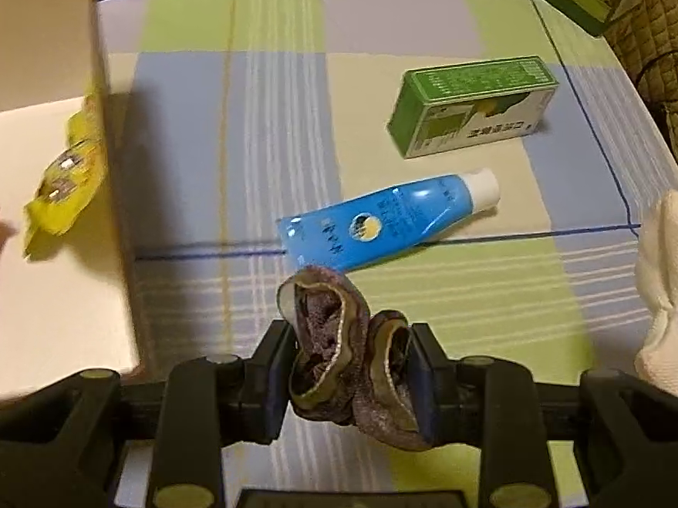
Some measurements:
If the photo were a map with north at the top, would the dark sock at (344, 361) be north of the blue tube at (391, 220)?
no

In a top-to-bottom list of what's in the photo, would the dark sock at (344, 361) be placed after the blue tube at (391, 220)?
yes

